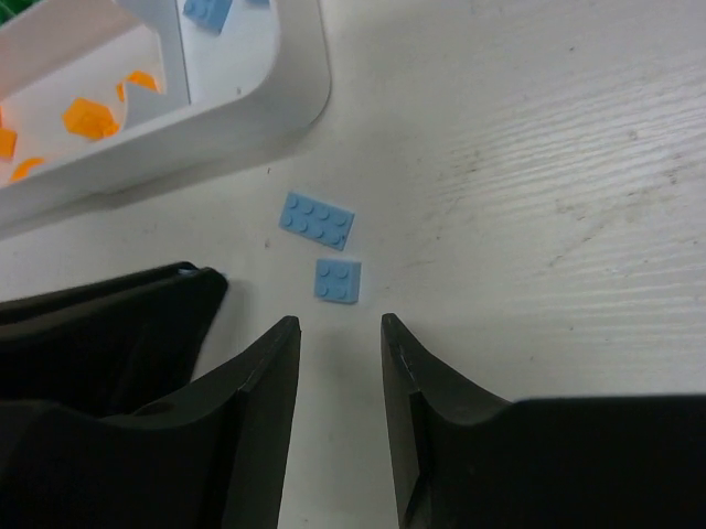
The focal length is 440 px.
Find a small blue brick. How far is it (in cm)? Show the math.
Location: (307, 217)
Endpoints: (310, 238), (322, 203)
Apparent size = sqrt((322 - 310)^2 + (238 - 203)^2) = 37 px
True size ≈ 1.6 cm
Depth = focal length * true size / apparent size = 440 * 1.6 / 37 = 19.0 cm
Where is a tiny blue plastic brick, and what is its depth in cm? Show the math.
Location: (337, 285)
Endpoints: (316, 279), (359, 283)
Apparent size = sqrt((359 - 316)^2 + (283 - 279)^2) = 43 px
True size ≈ 1.7 cm
Depth = focal length * true size / apparent size = 440 * 1.7 / 43 = 17.4 cm
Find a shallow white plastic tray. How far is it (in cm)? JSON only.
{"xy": [89, 50], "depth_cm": 22.8}
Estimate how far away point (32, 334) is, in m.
0.12
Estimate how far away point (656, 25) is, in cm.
13.9
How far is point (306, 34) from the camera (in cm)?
16.2
